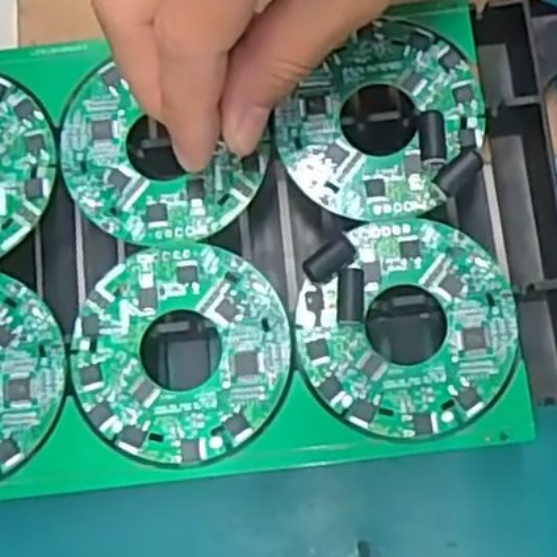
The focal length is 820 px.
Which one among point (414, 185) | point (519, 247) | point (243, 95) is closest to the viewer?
point (243, 95)

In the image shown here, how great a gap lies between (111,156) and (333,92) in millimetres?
77

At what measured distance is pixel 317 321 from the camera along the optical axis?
10.24 inches

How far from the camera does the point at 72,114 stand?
11.03 inches

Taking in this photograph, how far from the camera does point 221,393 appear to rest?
25.8 cm

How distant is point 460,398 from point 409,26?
4.94 inches

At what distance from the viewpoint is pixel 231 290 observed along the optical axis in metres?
0.265

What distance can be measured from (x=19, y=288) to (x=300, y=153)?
0.333 ft

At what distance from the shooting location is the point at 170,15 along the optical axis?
0.206 meters

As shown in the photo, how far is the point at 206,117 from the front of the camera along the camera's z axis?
0.229 metres

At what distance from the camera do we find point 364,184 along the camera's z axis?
26.8 cm

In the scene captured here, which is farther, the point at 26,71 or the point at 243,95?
the point at 26,71

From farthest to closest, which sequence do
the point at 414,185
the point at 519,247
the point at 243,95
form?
the point at 519,247
the point at 414,185
the point at 243,95

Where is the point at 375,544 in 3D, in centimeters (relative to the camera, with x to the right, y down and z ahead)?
(3.3, 9.1, 28.1)

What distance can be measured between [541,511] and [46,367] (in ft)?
0.559

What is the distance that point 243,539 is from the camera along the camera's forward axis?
0.938 ft

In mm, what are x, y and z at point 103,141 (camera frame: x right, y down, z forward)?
(-58, -46, 277)

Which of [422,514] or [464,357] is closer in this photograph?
[464,357]

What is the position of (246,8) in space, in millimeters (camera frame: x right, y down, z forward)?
(-8, -67, 206)

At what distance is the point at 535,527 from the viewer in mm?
274

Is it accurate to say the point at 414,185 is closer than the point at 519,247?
Yes

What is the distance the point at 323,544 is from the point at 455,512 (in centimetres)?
4.6
